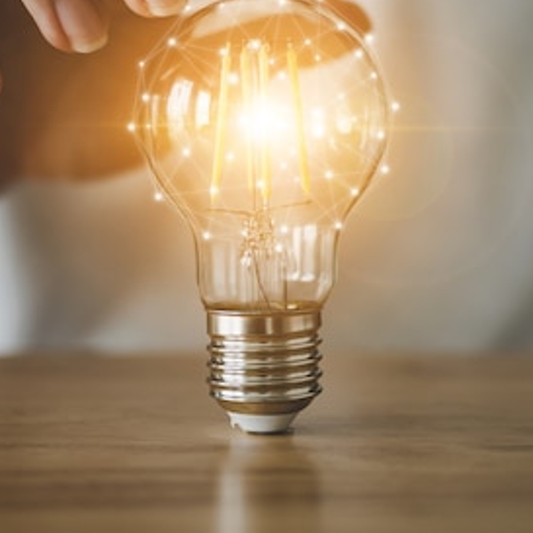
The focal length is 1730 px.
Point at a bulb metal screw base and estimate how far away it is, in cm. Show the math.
Location: (264, 366)
Endpoints: (262, 432), (264, 313)
Size in the image = sqrt((264 - 262)**2 + (432 - 313)**2) = 119 px
Physical size ~ 2.8 cm
Depth = focal length * physical size / size in the image = 1730 * 2.8 / 119 = 40.7 cm
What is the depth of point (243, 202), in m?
0.455
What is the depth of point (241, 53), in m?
0.429
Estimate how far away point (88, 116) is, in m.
0.549
